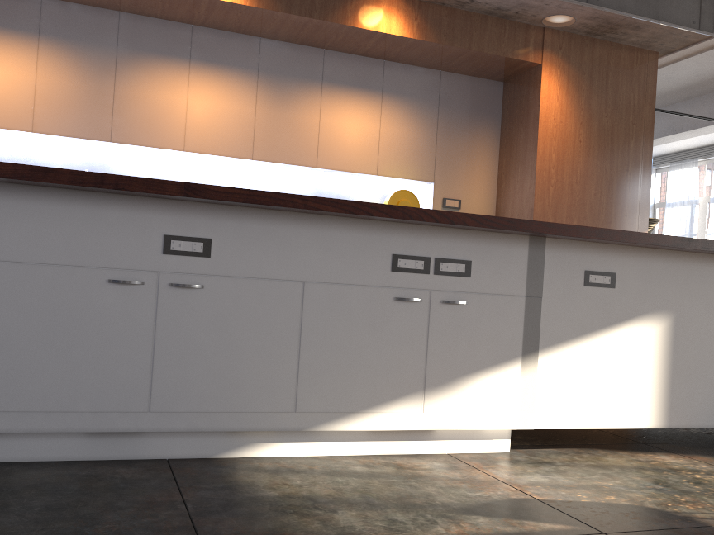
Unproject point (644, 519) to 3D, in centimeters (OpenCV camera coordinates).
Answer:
(87, 76, 219)

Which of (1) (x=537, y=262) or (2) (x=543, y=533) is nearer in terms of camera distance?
(2) (x=543, y=533)

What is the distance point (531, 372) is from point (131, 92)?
3457mm

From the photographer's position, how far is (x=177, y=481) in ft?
7.55

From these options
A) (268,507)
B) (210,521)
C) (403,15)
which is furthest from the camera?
(403,15)

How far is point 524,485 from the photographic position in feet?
8.23

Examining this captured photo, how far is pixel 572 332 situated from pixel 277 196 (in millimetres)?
1414

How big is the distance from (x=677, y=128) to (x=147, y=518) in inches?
456

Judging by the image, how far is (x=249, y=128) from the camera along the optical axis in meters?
5.32

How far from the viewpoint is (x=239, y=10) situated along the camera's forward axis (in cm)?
487

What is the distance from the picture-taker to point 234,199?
8.19 ft

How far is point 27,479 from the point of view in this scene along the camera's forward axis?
2.22 m

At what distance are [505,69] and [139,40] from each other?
8.95 feet

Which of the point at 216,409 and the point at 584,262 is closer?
the point at 216,409

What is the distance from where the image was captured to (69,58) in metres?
4.92

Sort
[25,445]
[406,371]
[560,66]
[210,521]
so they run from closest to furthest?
1. [210,521]
2. [25,445]
3. [406,371]
4. [560,66]

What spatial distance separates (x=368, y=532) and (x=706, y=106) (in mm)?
11030

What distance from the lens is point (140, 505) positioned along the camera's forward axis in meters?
2.03

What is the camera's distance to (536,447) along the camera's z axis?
3.18 meters

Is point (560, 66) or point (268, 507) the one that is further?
point (560, 66)

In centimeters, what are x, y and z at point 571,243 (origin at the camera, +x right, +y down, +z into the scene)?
(91, -10, 310)

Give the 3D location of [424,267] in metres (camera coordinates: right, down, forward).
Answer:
(0.26, 0.00, 2.86)

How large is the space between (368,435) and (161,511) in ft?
3.36
